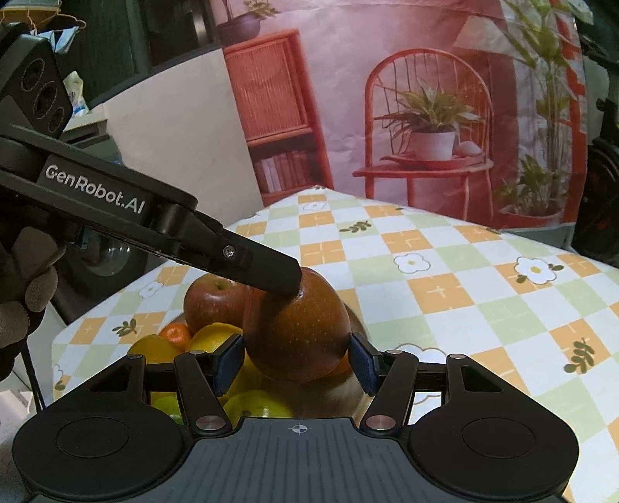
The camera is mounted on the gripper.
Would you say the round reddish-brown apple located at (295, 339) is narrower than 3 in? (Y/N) Y
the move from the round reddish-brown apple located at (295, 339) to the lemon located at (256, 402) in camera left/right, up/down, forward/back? left: 0.9 in; down: 1.8 in; forward: 1.1 in
